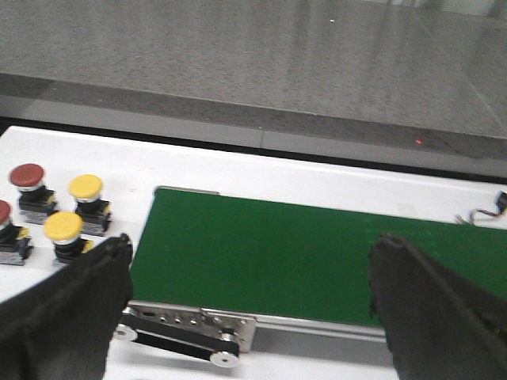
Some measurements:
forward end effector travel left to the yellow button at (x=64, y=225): 11 inches.
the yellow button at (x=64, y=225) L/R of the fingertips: Left.
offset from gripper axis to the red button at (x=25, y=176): 10 inches left and 4 inches down.
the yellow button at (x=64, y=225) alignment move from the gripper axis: 8 inches left and 5 inches down.
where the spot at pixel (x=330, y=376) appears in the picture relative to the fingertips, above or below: Below.
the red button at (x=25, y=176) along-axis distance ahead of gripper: 13 inches.
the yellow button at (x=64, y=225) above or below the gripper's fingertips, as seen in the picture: Above.
